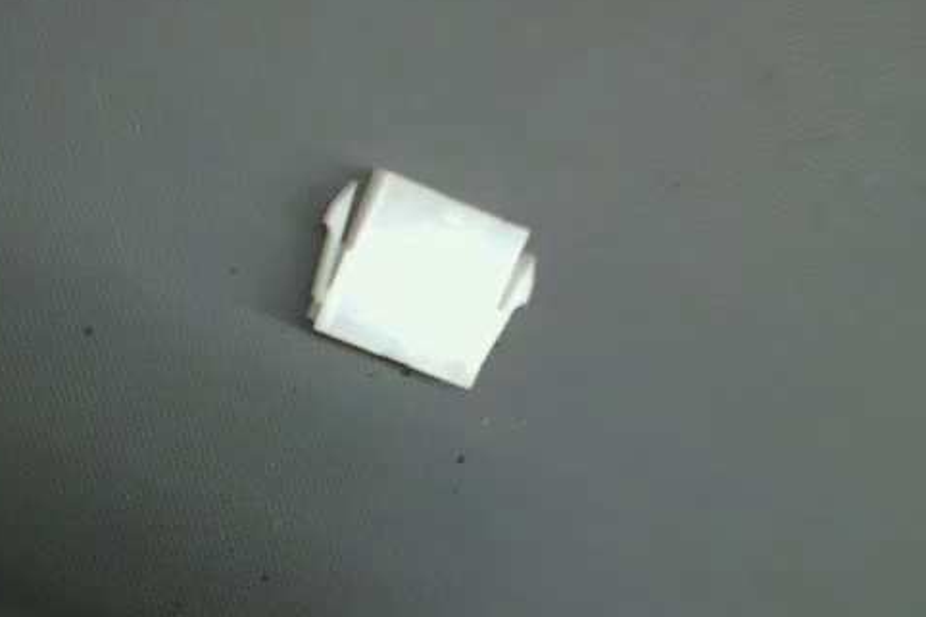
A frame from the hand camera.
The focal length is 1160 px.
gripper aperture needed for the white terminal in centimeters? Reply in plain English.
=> It's about 3.0 centimeters across.
